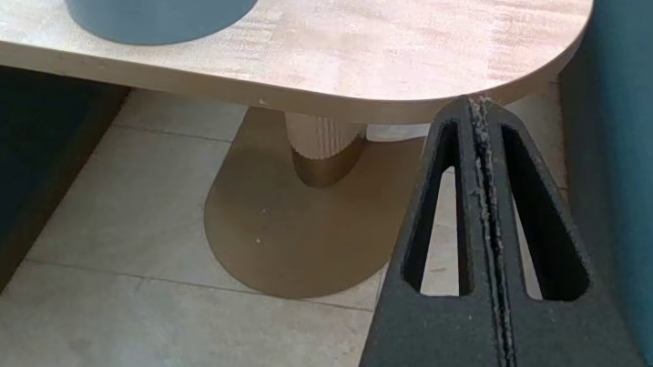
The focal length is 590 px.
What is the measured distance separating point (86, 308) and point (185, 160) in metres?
0.333

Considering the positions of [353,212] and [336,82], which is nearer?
[336,82]

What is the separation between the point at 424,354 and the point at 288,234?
1.067 meters

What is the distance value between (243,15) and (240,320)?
0.754m

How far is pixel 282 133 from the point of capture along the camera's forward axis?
4.213ft

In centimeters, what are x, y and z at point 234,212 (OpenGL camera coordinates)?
(-17.0, -5.3, -116.9)

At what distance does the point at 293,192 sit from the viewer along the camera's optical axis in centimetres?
118.8

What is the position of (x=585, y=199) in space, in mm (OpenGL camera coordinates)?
(370, -25, -802)

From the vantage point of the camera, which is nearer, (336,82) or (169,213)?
(336,82)

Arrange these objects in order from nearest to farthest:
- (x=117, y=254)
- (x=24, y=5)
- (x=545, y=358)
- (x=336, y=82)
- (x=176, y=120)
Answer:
(x=545, y=358)
(x=336, y=82)
(x=24, y=5)
(x=117, y=254)
(x=176, y=120)

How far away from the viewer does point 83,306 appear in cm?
107.9

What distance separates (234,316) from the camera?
1.045 metres

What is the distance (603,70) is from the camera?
2.631 feet

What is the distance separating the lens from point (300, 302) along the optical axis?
1051mm

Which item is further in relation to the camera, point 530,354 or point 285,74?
point 285,74

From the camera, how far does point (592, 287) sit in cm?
7.9

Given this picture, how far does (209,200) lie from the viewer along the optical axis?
1191mm

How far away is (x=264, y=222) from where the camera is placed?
1.153m

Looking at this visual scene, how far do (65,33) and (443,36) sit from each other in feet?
0.720

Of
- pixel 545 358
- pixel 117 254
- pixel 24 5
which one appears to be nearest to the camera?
pixel 545 358

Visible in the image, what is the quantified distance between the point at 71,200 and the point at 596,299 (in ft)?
4.092

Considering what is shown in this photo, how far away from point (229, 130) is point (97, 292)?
0.406 meters

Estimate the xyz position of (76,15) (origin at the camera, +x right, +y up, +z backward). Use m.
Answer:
(-0.139, 0.095, -0.350)
